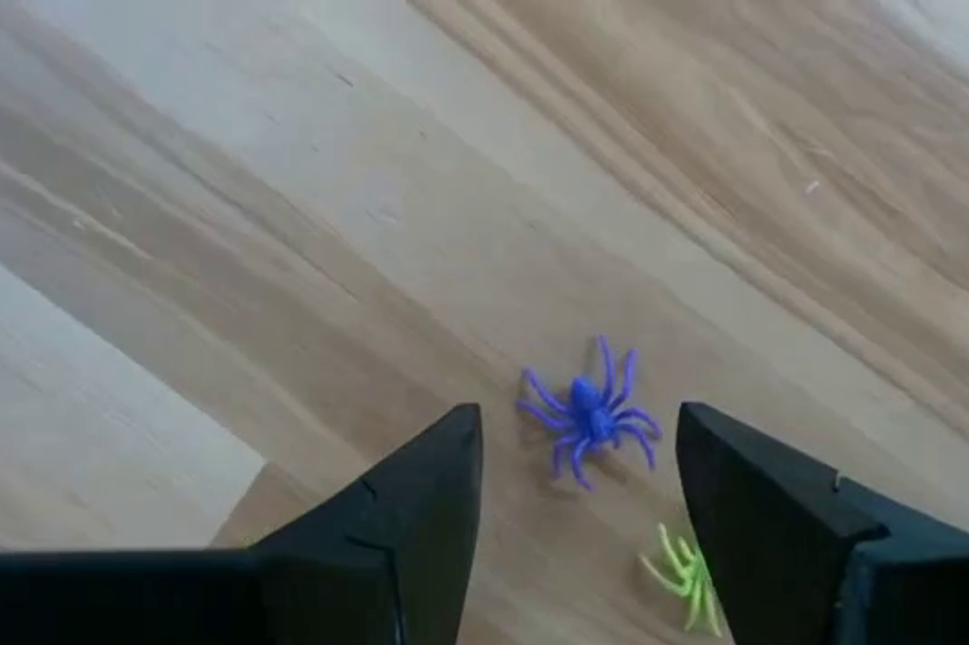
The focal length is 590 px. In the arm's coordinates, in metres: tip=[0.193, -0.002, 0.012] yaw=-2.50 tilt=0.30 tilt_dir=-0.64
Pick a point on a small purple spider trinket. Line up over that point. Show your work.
Small purple spider trinket: pixel (587, 423)
Going straight down, the gripper lands at: (587, 398)
Error right in the picture ≈ 0.000 m
Error up in the picture ≈ -0.006 m
Picture right, in the arm's axes = (cos(yaw), sin(yaw)) = (cos(-2.50), sin(-2.50)) = (-0.801, -0.598)
Picture up, in the arm's axes = (-sin(yaw), cos(yaw)) = (0.598, -0.801)
Move = error right × picture right + error up × picture up = 0.000 × (-0.801, -0.598) + (-0.006) × (0.598, -0.801) = (-0.004, 0.005) m
Goal = tip + move = (0.193, -0.002) + (-0.004, 0.005) = (0.189, 0.003) m
Length of the move = √((-0.004)² + 0.005²) = 0.006 m
Already lined up (within 0.02 m)? 0.006 < 0.02, so yes
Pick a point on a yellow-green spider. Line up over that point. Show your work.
Yellow-green spider: pixel (692, 587)
Going straight down, the gripper lands at: (587, 398)
Error right in the picture ≈ 0.025 m
Error up in the picture ≈ -0.046 m
Picture right, in the arm's axes = (cos(yaw), sin(yaw)) = (cos(-2.50), sin(-2.50)) = (-0.801, -0.598)
Picture up, in the arm's axes = (-sin(yaw), cos(yaw)) = (0.598, -0.801)
Move = error right × picture right + error up × picture up = 0.025 × (-0.801, -0.598) + (-0.046) × (0.598, -0.801) = (-0.048, 0.022) m
Goal = tip + move = (0.193, -0.002) + (-0.048, 0.022) = (0.145, 0.020) m
Length of the move = √((-0.048)² + 0.022²) = 0.053 m
Already lined up (within 0.02 m)? 0.053 ≥ 0.02, so no
